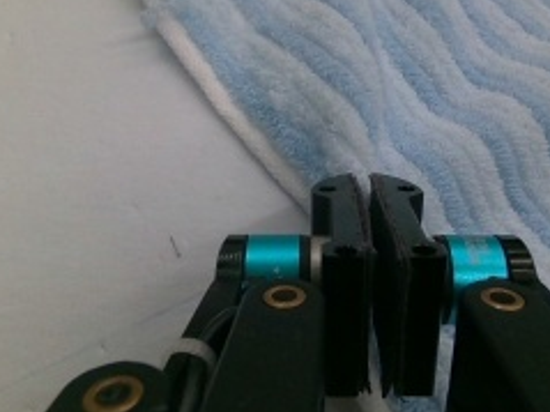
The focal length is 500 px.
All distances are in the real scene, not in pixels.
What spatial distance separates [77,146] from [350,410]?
0.084m

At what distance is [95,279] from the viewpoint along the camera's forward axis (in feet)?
0.338

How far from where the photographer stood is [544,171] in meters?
0.131

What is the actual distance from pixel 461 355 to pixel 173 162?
3.06 inches

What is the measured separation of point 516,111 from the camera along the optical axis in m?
0.138

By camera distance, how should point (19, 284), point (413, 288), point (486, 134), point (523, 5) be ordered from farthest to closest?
point (523, 5) → point (486, 134) → point (19, 284) → point (413, 288)

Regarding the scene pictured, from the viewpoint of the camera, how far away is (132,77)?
5.19 inches

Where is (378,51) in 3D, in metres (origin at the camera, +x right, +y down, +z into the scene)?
(0.031, -0.046, 0.145)

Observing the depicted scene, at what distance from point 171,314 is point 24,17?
0.094m

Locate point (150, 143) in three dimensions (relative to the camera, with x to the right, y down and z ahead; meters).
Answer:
(-0.030, -0.015, 0.122)

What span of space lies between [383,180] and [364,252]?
25mm

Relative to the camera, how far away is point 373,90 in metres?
0.135

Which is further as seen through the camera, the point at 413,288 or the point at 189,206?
the point at 189,206

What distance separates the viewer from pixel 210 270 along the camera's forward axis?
0.107 m

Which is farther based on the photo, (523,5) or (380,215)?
(523,5)

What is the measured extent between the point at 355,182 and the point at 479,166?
0.040m

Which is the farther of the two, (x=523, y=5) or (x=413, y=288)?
(x=523, y=5)

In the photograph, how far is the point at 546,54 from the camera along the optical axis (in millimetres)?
155

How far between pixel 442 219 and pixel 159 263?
0.060 metres

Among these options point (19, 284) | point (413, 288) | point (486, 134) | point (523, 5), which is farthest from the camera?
point (523, 5)

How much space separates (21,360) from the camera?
0.307 ft

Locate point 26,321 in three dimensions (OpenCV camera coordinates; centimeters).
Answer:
(-4.6, 2.2, 9.7)

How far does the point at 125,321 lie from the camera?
3.92 inches
